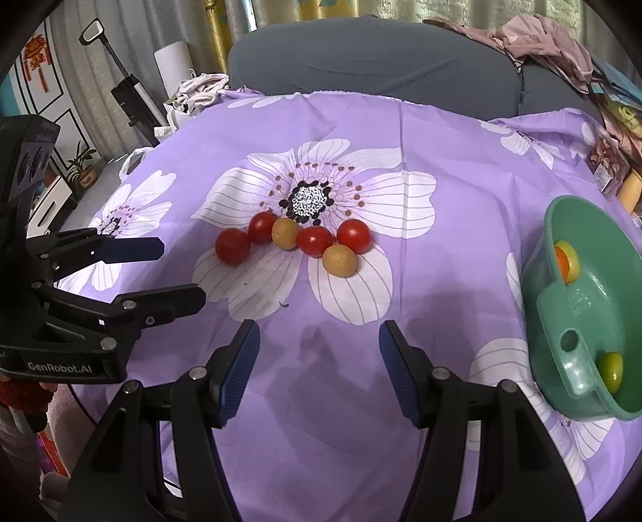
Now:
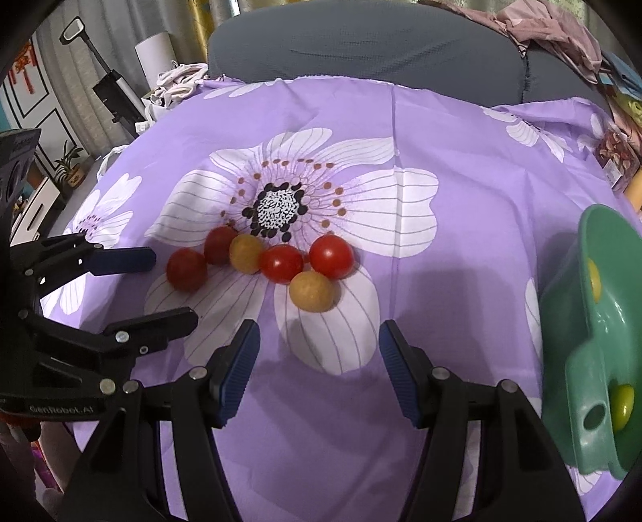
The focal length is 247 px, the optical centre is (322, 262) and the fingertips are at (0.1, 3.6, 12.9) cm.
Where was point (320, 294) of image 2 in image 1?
[347, 260]
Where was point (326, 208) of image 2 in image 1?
[348, 201]
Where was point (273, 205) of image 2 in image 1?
[305, 198]
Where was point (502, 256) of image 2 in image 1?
[487, 239]
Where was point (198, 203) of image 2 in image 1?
[240, 195]
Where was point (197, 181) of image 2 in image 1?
[238, 177]
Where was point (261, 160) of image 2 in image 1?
[295, 162]
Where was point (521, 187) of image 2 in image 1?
[508, 188]
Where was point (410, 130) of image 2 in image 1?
[415, 141]
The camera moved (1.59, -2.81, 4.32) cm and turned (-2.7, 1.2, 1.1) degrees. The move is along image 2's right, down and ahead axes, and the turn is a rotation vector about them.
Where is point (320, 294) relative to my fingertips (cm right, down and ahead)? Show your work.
Same point in image 1: (347, 260)
Lens distortion: small
Corrected for the turn = (347, 260) rotated by (2.7, -1.2, -1.1) degrees = (342, 248)
Shift in y = 248 - 294 = -46 px
Pixels from centre = 248 - 262 = -14 px
Depth = (focal length * move down - pixels from centre * move ahead) / shift = (247 * (-2.81) - (-14) * 4.32) / (-46) = (-694.07 - (-60.48)) / (-46) = -633.59 / (-46) = 13.8 cm
Right of the camera = (x - centre x) * depth / focal length = (320 - 322) * 13.8 / 247 = -0.1 cm
Down from the camera = (y - centre y) * depth / focal length = (294 - 262) * 13.8 / 247 = 1.8 cm
Offset = (right, down, depth) - fingertips = (-0.1, 1.8, 13.8) - (0.1, 3.6, 12.9) = (-0.2, -1.8, 0.9) cm
Between the fingers? maybe
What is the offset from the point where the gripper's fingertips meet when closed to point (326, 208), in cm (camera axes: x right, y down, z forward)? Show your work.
Same point in image 1: (348, 201)
Lens distortion: small
Corrected for the turn = (348, 201) rotated by (2.7, -1.2, -1.1) degrees = (342, 188)
Shift in y = 188 - 208 = -20 px
Pixels from centre = 188 - 262 = -74 px
Depth = (focal length * move down - pixels from centre * move ahead) / shift = (247 * (-2.81) - (-74) * 4.32) / (-20) = (-694.07 - (-319.68)) / (-20) = -374.39 / (-20) = 18.7 cm
Right of the camera = (x - centre x) * depth / focal length = (326 - 322) * 18.7 / 247 = 0.3 cm
Down from the camera = (y - centre y) * depth / focal length = (208 - 262) * 18.7 / 247 = -4.1 cm
Offset = (right, down, depth) - fingertips = (0.3, -4.1, 18.7) - (0.1, 3.6, 12.9) = (0.2, -7.7, 5.8) cm
Between the fingers? no
